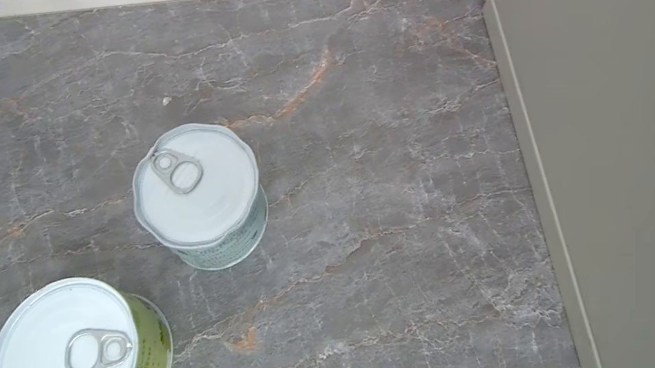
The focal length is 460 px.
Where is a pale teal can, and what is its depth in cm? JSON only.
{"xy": [199, 193], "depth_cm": 27.4}
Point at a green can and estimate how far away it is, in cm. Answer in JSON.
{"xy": [78, 352], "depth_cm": 23.8}
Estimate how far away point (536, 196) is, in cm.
33.5
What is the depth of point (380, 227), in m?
0.327
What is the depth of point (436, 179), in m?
0.342
